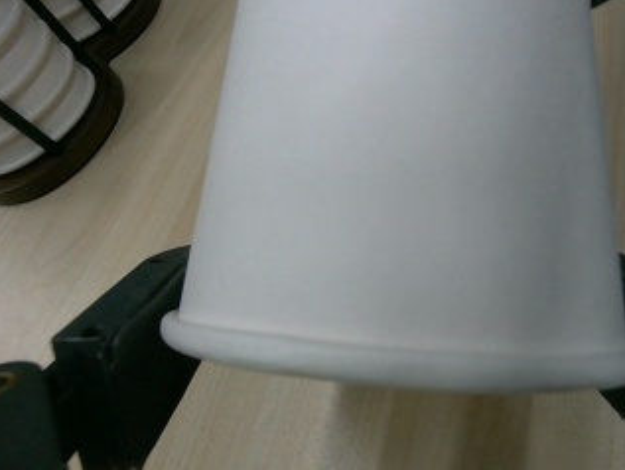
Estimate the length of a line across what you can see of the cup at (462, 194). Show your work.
Real span ≈ 6.2 cm
Endpoints: (204, 194), (610, 194)
Apparent span = 610 − 204 = 406 px
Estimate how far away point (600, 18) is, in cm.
17.5
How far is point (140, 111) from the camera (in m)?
0.241
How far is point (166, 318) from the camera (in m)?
0.069
